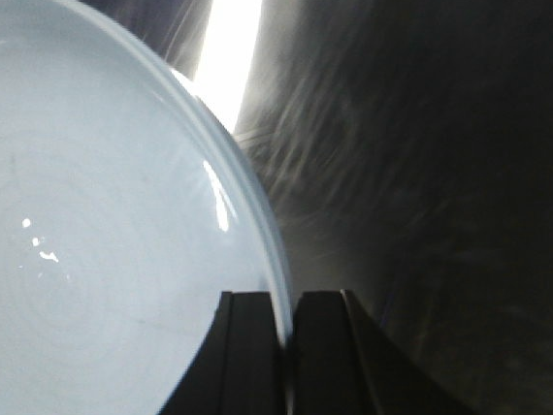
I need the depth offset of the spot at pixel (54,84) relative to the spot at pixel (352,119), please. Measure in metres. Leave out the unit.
-0.164
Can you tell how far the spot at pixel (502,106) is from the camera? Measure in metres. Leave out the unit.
0.278
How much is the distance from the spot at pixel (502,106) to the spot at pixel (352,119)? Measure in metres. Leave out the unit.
0.087
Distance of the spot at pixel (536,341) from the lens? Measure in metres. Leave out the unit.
0.239
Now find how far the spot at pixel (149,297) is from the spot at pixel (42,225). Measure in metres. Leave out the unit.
0.043
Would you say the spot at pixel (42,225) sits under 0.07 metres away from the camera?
No.
